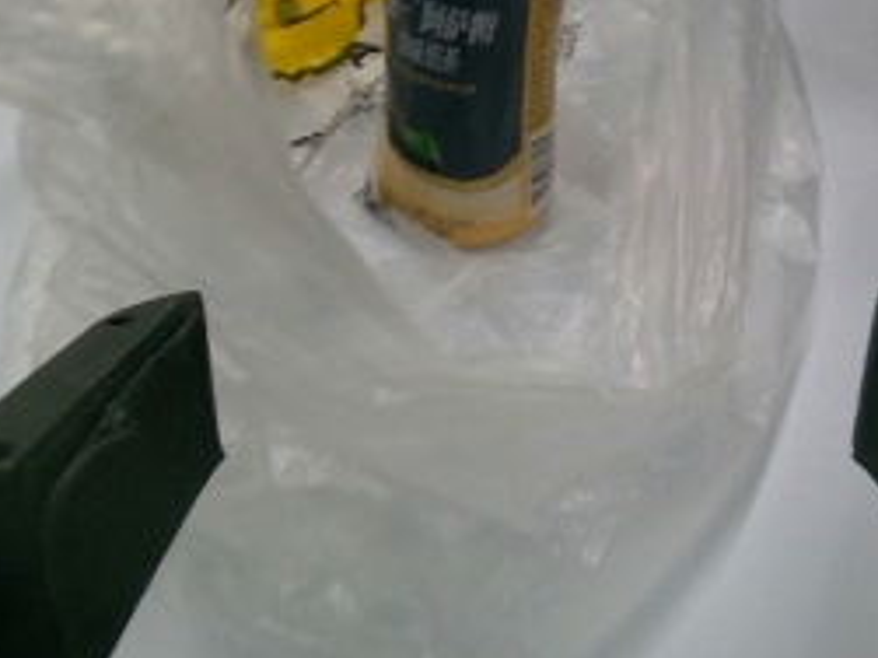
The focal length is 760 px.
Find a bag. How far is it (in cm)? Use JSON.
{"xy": [501, 407], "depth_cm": 21.0}
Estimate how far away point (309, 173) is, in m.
0.27
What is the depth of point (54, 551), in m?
0.06
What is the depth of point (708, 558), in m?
0.18
